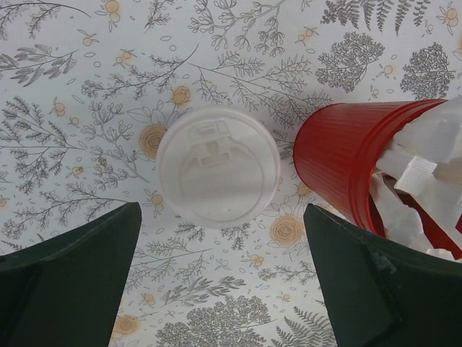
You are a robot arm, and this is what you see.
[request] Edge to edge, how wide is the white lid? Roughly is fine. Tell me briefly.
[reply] Approximately 3 inches.
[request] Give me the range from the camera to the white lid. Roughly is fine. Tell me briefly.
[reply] Roughly 7 inches.
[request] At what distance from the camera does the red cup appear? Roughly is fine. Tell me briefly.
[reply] Somewhere near 8 inches.
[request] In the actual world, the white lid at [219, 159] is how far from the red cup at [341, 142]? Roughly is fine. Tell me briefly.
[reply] ~4 inches
